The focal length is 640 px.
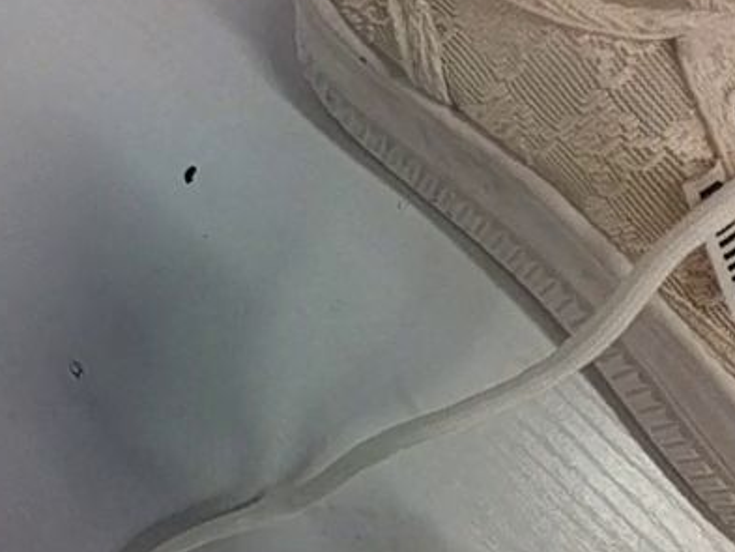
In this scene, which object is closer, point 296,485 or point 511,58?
point 511,58

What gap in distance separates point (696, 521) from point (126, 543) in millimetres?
146

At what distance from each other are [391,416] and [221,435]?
4.2 centimetres

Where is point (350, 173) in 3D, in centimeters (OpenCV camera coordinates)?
(-0.4, -2.6, 16.1)

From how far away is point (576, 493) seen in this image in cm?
14.1

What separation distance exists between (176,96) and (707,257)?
140 millimetres

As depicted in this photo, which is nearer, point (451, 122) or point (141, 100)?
point (451, 122)

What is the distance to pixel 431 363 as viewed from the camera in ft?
0.49

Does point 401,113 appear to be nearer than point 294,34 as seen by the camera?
Yes

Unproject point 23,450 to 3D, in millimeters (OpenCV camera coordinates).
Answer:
(-94, 47, 152)

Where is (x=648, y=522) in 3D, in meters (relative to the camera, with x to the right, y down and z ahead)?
(0.070, 0.059, 0.139)

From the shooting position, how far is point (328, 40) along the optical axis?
0.13 m

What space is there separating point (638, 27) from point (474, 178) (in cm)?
4.7

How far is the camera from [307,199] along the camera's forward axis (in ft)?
0.53

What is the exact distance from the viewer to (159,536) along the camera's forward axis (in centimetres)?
14.6

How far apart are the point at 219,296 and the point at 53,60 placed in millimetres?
98

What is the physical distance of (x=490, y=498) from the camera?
143 mm

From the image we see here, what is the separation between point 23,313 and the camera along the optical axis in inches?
6.30

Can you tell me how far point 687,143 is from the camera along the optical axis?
3.61 inches

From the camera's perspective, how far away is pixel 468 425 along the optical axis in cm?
14.6

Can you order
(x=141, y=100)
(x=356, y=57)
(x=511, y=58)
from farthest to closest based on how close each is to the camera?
(x=141, y=100) > (x=356, y=57) > (x=511, y=58)

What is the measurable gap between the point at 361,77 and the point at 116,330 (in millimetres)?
90

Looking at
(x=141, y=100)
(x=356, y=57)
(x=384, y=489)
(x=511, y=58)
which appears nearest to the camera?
(x=511, y=58)
